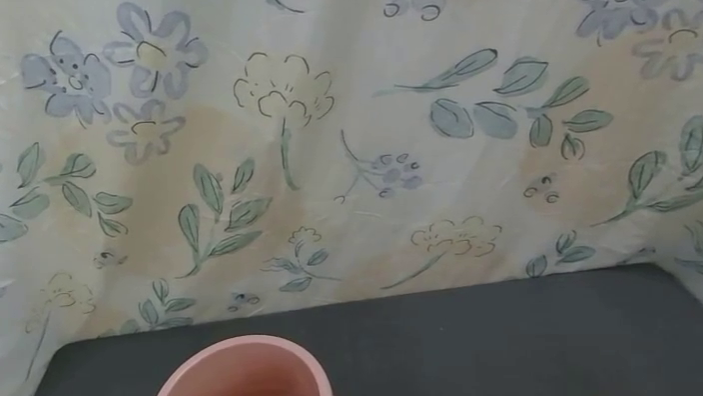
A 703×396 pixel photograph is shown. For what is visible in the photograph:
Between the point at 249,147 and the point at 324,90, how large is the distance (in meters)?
0.11

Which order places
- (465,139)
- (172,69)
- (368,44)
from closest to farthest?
(172,69)
(368,44)
(465,139)

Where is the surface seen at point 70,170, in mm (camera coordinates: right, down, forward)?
(-345, -38, 545)

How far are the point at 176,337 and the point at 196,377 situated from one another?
313 millimetres

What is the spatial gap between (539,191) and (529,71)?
0.675 ft

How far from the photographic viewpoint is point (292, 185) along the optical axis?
599 millimetres

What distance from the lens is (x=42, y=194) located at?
21.29 inches

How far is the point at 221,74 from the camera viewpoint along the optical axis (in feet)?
1.64

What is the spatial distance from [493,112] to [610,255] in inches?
14.69

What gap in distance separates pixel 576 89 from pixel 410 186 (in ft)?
0.75

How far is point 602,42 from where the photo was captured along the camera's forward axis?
0.55m

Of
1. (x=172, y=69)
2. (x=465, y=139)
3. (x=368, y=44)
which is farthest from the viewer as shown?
(x=465, y=139)

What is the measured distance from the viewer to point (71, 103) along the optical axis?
49.5cm

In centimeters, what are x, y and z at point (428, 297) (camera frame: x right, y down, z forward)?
(12.4, 18.1, 78.3)

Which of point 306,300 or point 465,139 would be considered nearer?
point 465,139

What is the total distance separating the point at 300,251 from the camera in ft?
2.25

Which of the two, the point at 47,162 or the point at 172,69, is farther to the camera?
the point at 47,162

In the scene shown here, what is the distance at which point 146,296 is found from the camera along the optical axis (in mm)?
713

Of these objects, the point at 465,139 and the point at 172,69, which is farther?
the point at 465,139

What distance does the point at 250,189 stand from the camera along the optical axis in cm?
57.9

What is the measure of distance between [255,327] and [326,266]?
174mm

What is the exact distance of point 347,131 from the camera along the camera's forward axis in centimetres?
56.9

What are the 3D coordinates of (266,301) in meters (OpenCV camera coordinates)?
(-0.139, 0.186, 0.754)
